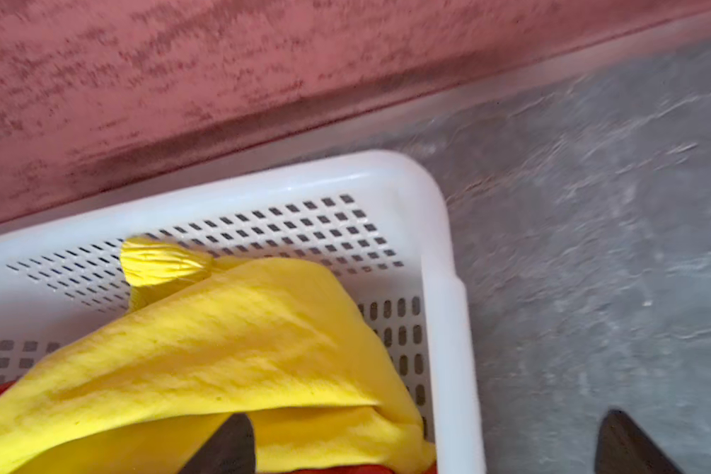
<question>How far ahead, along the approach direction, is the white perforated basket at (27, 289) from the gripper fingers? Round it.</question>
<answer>Something like 20 cm.</answer>
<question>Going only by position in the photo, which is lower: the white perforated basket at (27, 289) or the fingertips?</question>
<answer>In the photo, the fingertips appear lower than the white perforated basket at (27, 289).</answer>
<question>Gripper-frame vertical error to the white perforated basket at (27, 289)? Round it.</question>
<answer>The gripper should go 13 cm down.</answer>
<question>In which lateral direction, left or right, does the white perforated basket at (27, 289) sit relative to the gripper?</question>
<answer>Looks like left.</answer>
